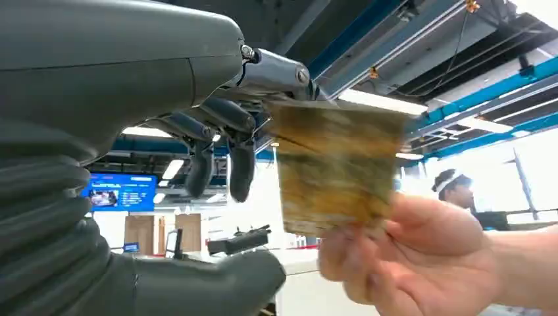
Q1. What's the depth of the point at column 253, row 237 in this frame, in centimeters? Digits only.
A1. 77.2

